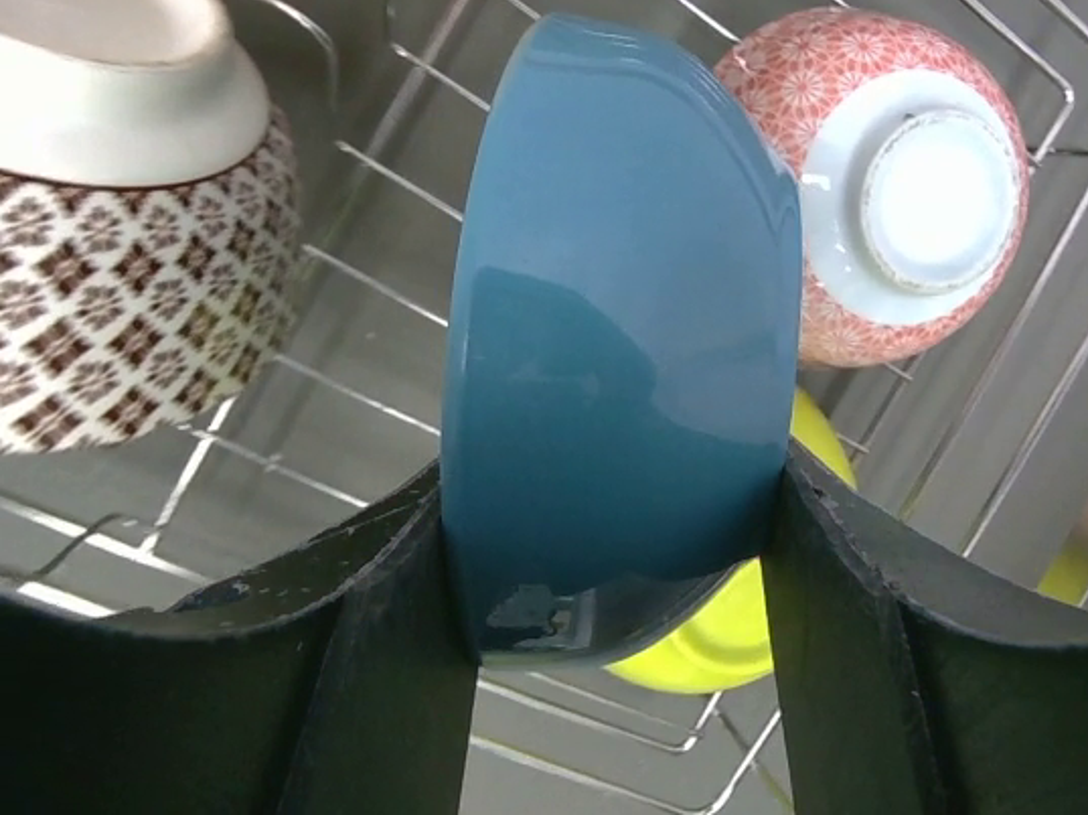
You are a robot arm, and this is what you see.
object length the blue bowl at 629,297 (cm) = 9
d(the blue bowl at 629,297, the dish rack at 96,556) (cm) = 24
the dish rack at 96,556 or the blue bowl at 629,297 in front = blue bowl
